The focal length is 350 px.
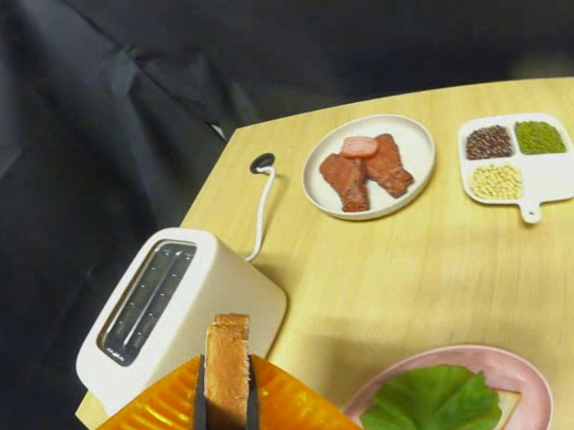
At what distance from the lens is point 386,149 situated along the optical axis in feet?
1.58

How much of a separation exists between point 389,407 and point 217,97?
3.130ft

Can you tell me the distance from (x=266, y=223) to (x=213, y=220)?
12.5cm

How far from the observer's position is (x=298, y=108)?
2.949ft

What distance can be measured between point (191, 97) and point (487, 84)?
0.77 m

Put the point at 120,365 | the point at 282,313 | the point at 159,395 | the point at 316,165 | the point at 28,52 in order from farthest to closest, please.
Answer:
the point at 28,52
the point at 316,165
the point at 282,313
the point at 120,365
the point at 159,395

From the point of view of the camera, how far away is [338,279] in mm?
406

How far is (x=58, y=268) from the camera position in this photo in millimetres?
738

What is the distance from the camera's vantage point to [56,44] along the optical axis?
0.70 meters

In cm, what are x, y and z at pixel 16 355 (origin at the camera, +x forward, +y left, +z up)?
(61.1, 65.9, -41.3)

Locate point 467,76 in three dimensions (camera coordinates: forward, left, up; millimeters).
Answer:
(561, -360, 299)

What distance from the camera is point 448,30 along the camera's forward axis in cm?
49.2

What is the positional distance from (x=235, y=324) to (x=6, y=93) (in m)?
0.94

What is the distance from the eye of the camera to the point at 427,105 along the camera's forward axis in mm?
528

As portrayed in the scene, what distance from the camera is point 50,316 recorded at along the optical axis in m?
0.70

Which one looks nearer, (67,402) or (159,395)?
(159,395)

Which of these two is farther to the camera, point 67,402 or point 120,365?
point 67,402

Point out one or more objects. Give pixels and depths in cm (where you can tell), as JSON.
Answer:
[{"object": "wooden table", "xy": [493, 279], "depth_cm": 30.7}, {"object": "green leaf", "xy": [436, 408], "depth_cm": 23.6}, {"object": "white toaster", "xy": [219, 301], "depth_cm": 30.4}, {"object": "pink plate", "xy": [527, 384]}]
